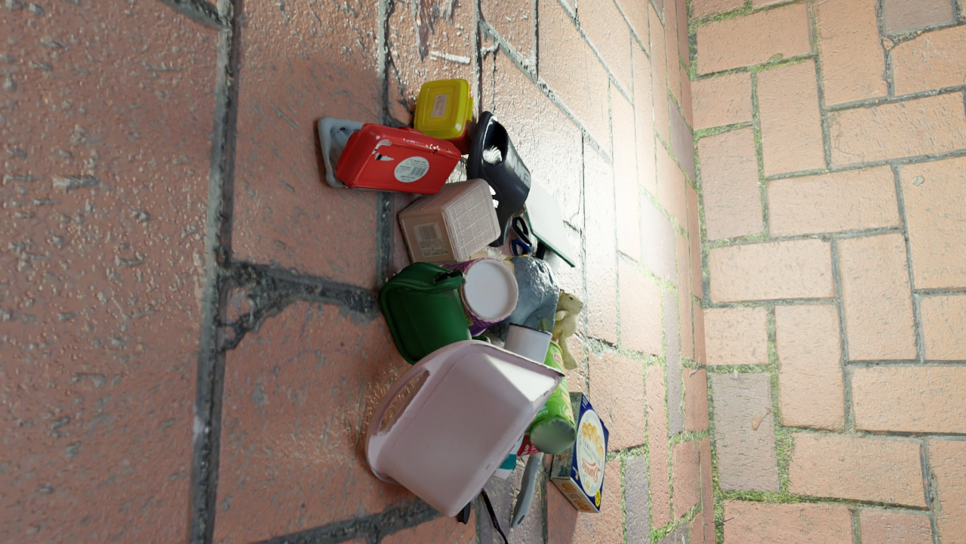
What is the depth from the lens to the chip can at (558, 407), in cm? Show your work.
Opposite edges: (559, 346), (535, 448)
Actual span across the view ≈ 16.7 cm
Span in the image = √((559 - 535)² + (448 - 346)²) = 105 px
Focal length ≈ 690 px
Distance from the camera = focal length · actual span / span in the image = 690 · 16.7 / 105 = 109.7 cm
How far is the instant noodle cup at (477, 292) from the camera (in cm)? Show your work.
Opposite edges: (447, 264), (477, 336)
Actual span across the view ≈ 10.2 cm
Span in the image = √((477 - 447)² + (336 - 264)²) = 78 px
Distance from the camera = focal length · actual span / span in the image = 690 · 10.2 / 78 = 90.2 cm
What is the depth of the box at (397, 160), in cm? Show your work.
Opposite edges: (318, 136), (461, 157)
Actual span across the view ≈ 17.4 cm
Span in the image = √((461 - 318)² + (157 - 136)²) = 145 px
Distance from the camera = focal length · actual span / span in the image = 690 · 17.4 / 145 = 82.8 cm
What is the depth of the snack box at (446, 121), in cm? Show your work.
Opposite edges: (462, 78), (462, 154)
Actual span across the view ≈ 10.5 cm
Span in the image = 154 - 78 = 76 px
Distance from the camera = focal length · actual span / span in the image = 690 · 10.5 / 76 = 95.3 cm
